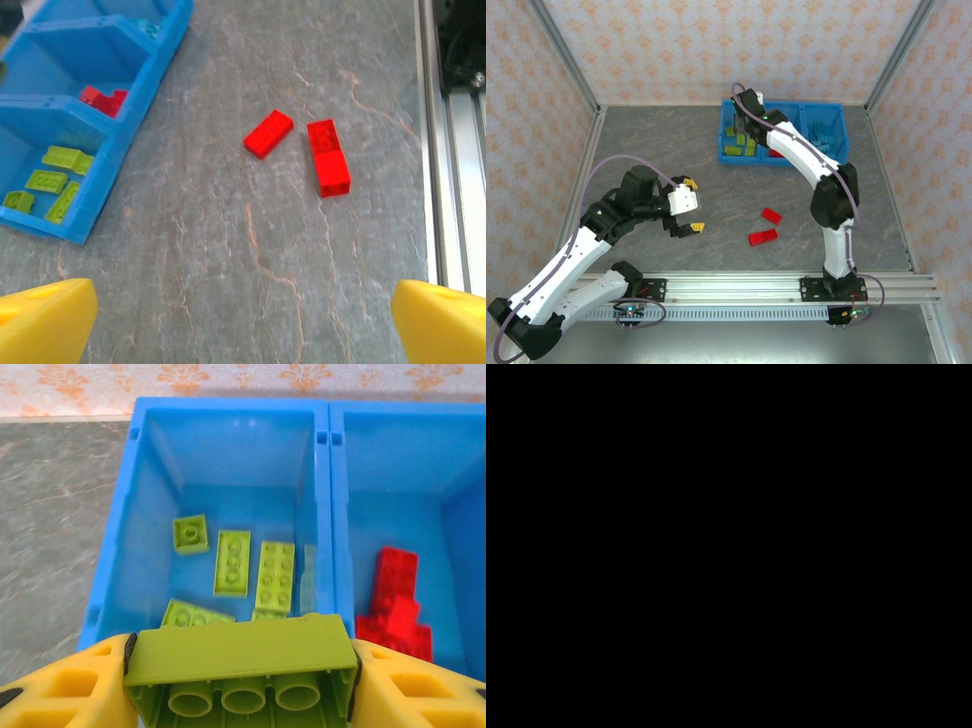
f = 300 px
(1) Lateral offset, tool tip to the bin at (136,115)?
(A) left 15.7 centimetres
(B) right 15.7 centimetres
Solution: (A) left 15.7 centimetres
(2) If the gripper moves 90 centimetres in the direction it points, is it still short of the bin at (136,115), or not?
(A) Yes
(B) No
Solution: (B) No
